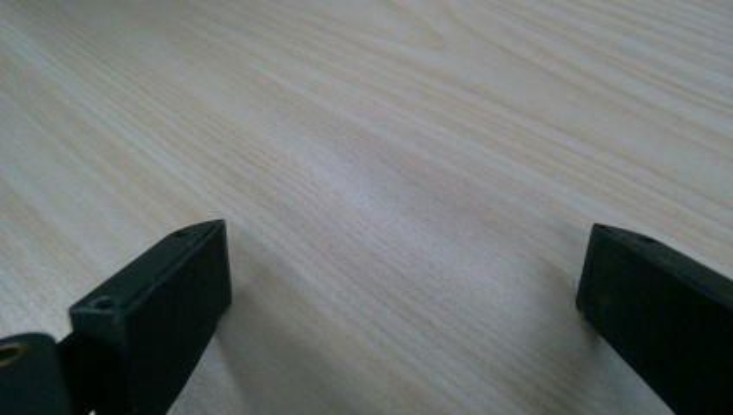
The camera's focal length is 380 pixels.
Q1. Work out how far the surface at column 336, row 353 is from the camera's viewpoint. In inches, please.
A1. Approximately 3.6in.

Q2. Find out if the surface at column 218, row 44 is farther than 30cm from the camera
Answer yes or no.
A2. No

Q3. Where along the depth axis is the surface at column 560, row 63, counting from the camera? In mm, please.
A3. About 139mm from the camera.

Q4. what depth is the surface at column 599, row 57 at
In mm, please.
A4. I'd estimate 140mm.

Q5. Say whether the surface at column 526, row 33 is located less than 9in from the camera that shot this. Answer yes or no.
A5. Yes

